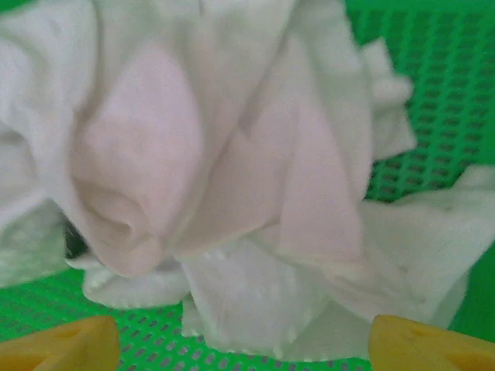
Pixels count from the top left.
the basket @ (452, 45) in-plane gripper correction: right: 115 millimeters, up: 71 millimeters
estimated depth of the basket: 184 millimeters
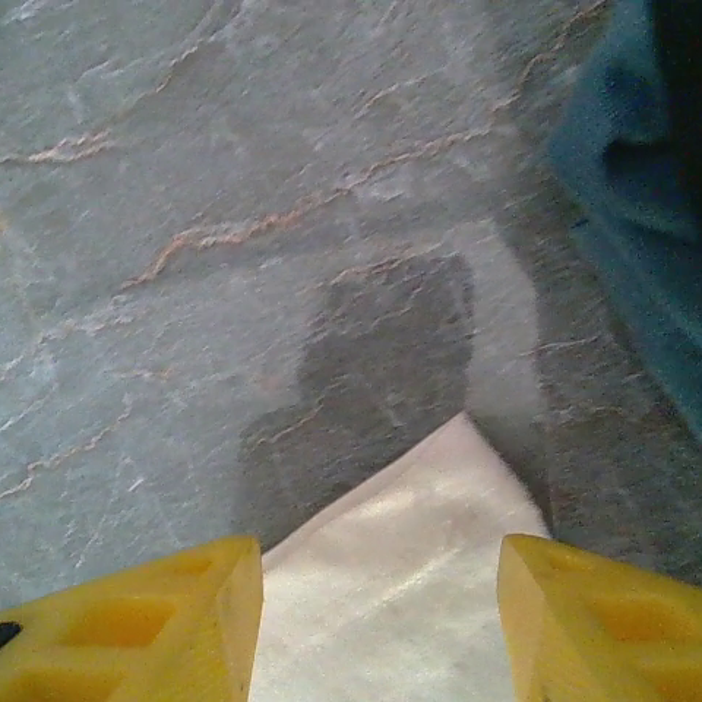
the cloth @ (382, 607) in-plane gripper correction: right: 1 millimeter, down: 27 millimeters
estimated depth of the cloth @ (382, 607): 117 millimeters
